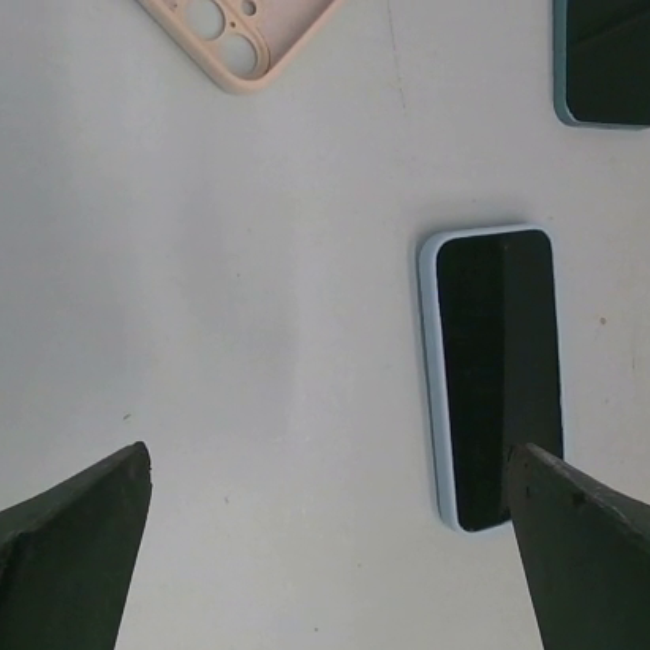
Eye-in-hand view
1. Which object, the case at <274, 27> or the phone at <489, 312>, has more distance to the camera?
the phone
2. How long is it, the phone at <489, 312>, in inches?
approximately 6 in
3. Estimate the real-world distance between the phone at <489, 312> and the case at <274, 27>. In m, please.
approximately 0.16 m
